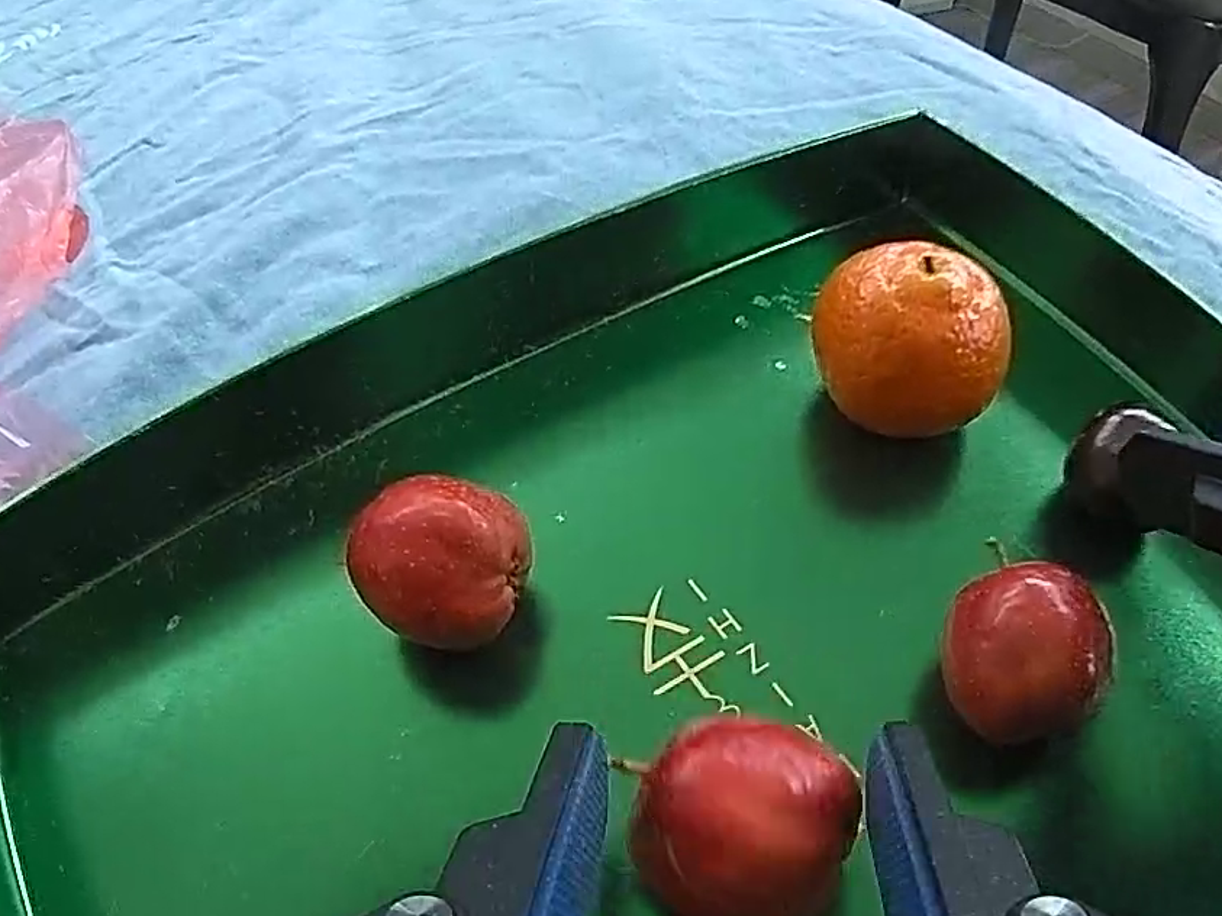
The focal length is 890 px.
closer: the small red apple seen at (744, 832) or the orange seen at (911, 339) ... the small red apple
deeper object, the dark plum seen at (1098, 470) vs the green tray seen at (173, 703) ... the dark plum
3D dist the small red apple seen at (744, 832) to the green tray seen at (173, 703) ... 4.8 in
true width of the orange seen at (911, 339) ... 1.8 in
